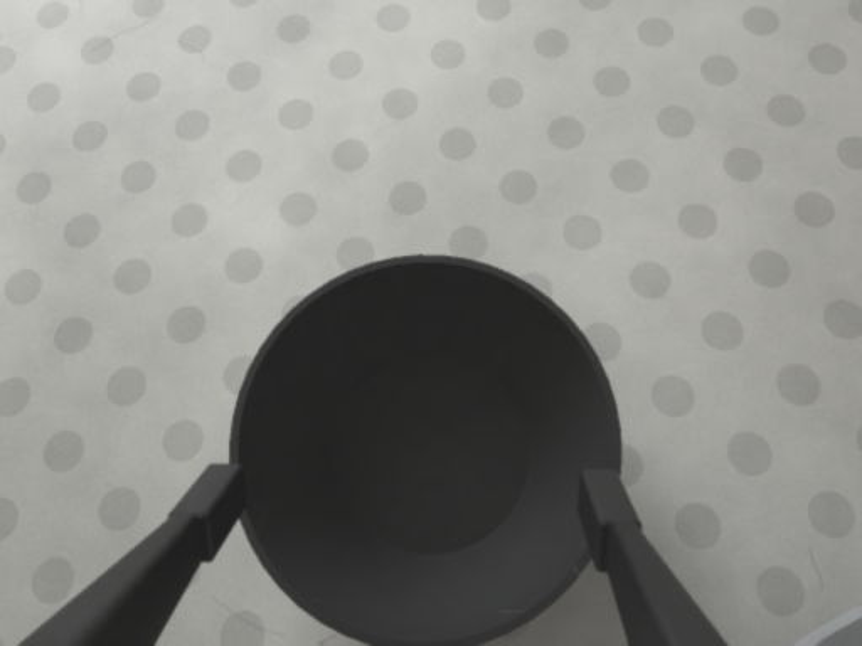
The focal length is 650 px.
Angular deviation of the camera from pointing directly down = 17 deg
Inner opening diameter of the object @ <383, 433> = 84 millimetres
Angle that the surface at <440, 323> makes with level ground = 58 deg
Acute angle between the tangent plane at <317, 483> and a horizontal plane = 55 deg
